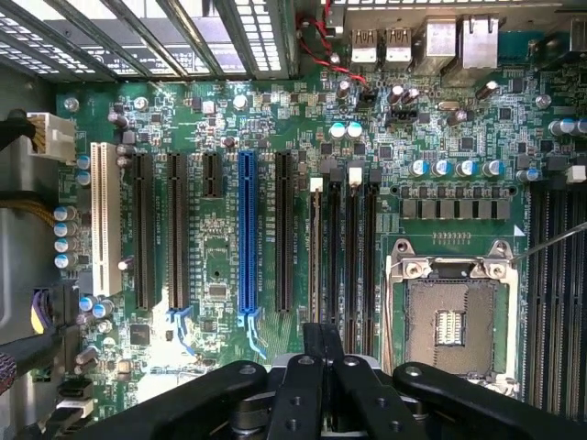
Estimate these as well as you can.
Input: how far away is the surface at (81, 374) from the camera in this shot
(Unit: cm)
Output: 21.6 cm
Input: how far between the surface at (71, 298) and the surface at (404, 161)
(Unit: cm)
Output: 20.6 cm
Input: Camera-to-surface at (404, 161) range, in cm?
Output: 20.5 cm
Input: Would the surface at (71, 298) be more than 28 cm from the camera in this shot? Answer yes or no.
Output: no
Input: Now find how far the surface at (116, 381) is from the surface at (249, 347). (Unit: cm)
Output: 8.5 cm
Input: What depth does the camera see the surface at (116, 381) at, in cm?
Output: 21.7 cm
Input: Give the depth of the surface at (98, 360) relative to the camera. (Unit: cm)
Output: 21.7 cm
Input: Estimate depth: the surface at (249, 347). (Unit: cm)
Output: 21.3 cm
